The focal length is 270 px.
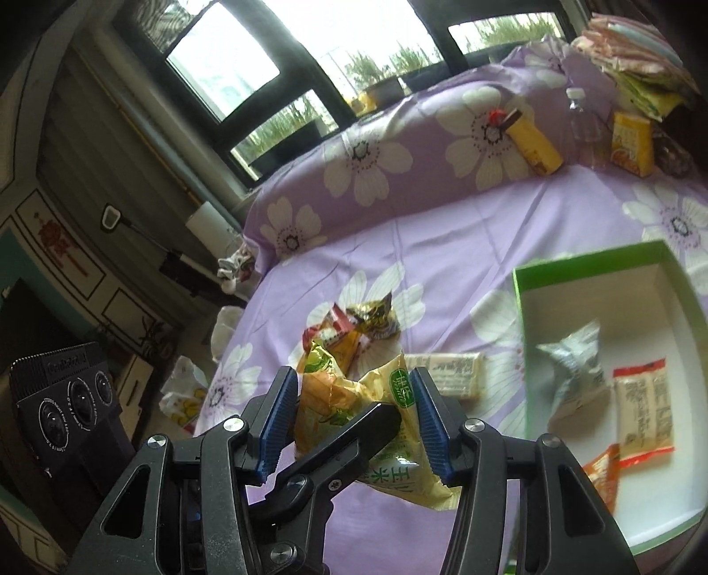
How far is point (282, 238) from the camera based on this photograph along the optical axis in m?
0.76

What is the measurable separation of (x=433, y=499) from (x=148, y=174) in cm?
167.7

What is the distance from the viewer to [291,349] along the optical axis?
1.532 ft

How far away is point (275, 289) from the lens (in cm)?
63.6

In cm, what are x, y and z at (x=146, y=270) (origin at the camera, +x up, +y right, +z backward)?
(25.3, -161.8, -170.2)

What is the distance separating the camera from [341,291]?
0.50 metres

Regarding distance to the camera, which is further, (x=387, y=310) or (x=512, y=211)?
(x=512, y=211)

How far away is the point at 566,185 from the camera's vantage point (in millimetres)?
336

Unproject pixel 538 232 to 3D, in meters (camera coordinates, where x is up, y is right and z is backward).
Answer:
(0.102, 0.272, -0.322)

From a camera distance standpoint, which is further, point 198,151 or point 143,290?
point 143,290

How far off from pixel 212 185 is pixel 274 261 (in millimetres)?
820

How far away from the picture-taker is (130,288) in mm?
1844

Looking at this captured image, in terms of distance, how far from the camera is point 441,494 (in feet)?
0.32

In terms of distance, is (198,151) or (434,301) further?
(198,151)

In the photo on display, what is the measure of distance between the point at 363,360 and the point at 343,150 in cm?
48.8

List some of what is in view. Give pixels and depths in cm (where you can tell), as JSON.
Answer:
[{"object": "silver packet", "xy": [575, 367], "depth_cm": 16.4}, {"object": "orange packet", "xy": [602, 473]}, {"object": "green box", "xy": [589, 261]}, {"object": "beige packet", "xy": [642, 416]}]

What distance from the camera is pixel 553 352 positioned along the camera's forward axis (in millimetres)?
189

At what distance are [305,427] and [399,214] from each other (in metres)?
0.53
